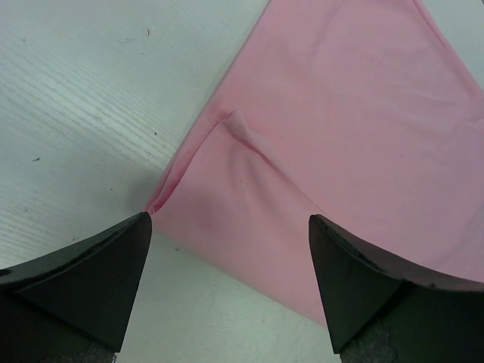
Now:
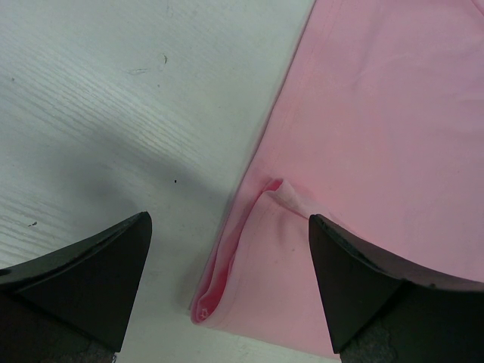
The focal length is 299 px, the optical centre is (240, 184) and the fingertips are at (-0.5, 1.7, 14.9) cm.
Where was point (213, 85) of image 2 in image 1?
[187, 55]
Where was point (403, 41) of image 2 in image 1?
[354, 32]
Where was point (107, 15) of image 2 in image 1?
out of view
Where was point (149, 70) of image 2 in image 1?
[134, 40]
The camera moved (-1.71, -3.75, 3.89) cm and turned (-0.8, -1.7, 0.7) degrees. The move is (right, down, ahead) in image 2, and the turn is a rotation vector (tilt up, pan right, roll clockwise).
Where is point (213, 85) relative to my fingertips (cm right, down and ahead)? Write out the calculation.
Match in image 1: (187, 55)
Lens distortion: small
With the camera's turn undone = (187, 55) rotated by (0.8, 1.7, -0.7) degrees = (194, 51)
Disparity in y = 51 − 85 = -34 px
Pixels from centre = 51 − 184 = -133 px
Depth = (focal length × move down − pixels from centre × move ahead) ÷ disparity = (299 × (-3.75) − (-133) × 3.89) ÷ (-34) = (-1121.25 − (-517.37)) ÷ (-34) = -603.88 ÷ (-34) = 17.8 cm
Right of the camera = (x − centre x) × depth ÷ focal length = (213 − 240) × 17.8 ÷ 299 = -1.6 cm
Down from the camera = (y − centre y) × depth ÷ focal length = (85 − 184) × 17.8 ÷ 299 = -5.9 cm
Offset = (right, down, depth) − fingertips = (-1.6, -5.9, 17.8) − (-0.5, 1.7, 14.9) = (-1.1, -7.6, 2.9) cm
If I closed now, would that point be between the fingertips? no
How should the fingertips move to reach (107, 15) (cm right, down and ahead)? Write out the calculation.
Match in image 1: out of view, so can't triangulate
Depth ≈ 15.0 cm
Right of the camera ≈ -6.8 cm
Down from the camera ≈ -8.6 cm
Offset = (right, down, depth) − fingertips = (-6.8, -8.6, 15.0) − (-0.5, 1.7, 14.9) = (-6.3, -10.3, 0.1) cm
If I closed now, would that point be between the fingertips? no
